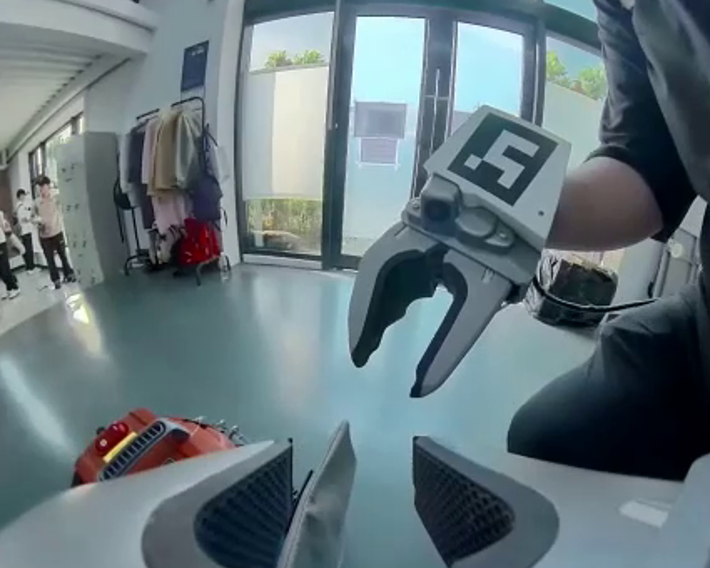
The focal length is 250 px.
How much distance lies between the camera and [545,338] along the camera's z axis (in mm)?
1505

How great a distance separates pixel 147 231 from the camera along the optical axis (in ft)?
6.257

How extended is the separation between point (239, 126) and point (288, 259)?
137.9 centimetres

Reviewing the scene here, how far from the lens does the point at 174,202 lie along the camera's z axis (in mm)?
1840

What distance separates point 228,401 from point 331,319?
2.636 ft

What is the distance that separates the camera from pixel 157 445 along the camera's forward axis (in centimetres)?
21.8

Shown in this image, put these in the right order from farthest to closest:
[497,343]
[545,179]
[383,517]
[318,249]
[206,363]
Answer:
[318,249]
[497,343]
[206,363]
[383,517]
[545,179]

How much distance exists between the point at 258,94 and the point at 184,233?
4.721 feet

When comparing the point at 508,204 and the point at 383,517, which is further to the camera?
the point at 383,517

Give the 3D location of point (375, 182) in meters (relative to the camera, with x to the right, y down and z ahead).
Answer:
(0.171, -0.873, 2.127)

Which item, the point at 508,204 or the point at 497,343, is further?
the point at 497,343

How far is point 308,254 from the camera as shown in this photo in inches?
96.29

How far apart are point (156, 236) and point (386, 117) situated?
7.253ft

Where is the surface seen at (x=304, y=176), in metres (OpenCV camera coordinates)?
(-0.447, -0.984, 2.213)

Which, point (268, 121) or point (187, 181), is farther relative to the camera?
point (268, 121)

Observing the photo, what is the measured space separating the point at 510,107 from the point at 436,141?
2.295ft

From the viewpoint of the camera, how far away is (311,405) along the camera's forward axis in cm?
92.3

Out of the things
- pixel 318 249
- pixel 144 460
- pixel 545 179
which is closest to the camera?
pixel 545 179

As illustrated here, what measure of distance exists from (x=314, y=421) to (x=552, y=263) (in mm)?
1992

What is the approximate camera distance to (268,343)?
4.176 feet

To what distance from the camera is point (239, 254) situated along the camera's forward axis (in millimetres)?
2470

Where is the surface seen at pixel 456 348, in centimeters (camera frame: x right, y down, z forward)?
(6.2, 3.8, 14.2)

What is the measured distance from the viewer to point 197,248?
191.1 cm
